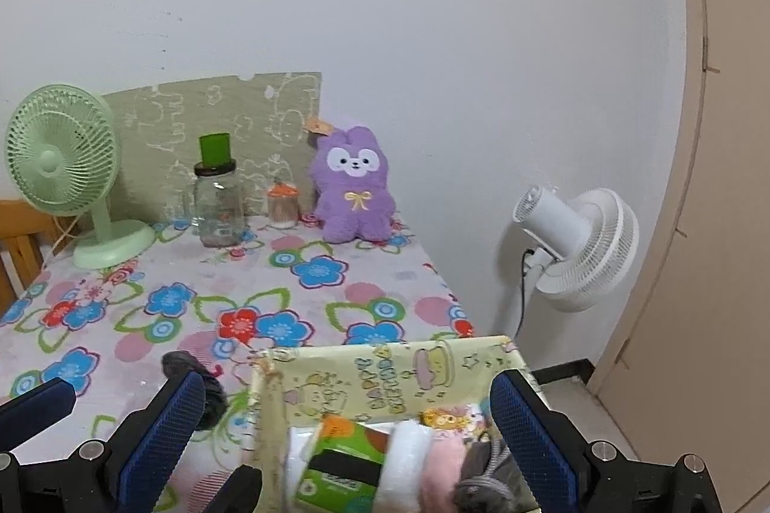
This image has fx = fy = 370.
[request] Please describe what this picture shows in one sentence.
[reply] The picture shows a robotic gripper in front of a table with a floral cloth, on which stand a green fan, a glass jar, and a purple plush toy, with a yellow cartoon-print box of assorted soft items in the foreground and a white fan on the wall to the right.
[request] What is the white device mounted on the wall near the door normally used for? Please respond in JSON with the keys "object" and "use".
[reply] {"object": "electric fan", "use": "circulating air to cool people or a room"}
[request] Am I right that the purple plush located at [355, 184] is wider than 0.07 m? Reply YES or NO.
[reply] YES
